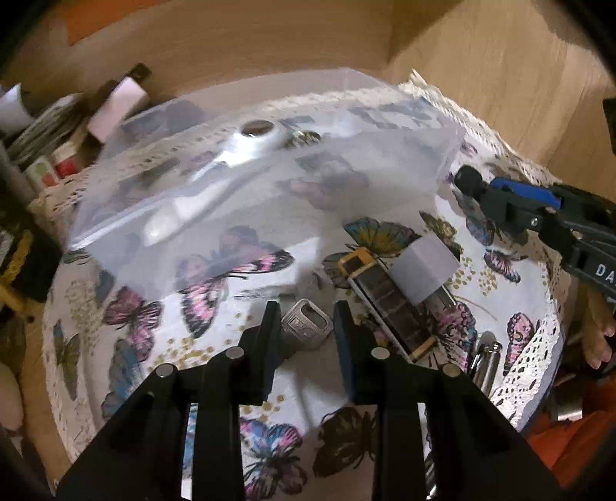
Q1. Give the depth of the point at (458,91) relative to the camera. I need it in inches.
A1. 10.4 in

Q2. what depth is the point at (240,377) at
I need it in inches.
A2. 2.8 in

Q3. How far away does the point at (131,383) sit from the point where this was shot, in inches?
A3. 3.8 in

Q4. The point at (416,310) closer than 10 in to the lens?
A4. Yes

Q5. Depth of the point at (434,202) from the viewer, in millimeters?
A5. 194 mm

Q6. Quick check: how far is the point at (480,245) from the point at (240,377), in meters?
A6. 0.205 m

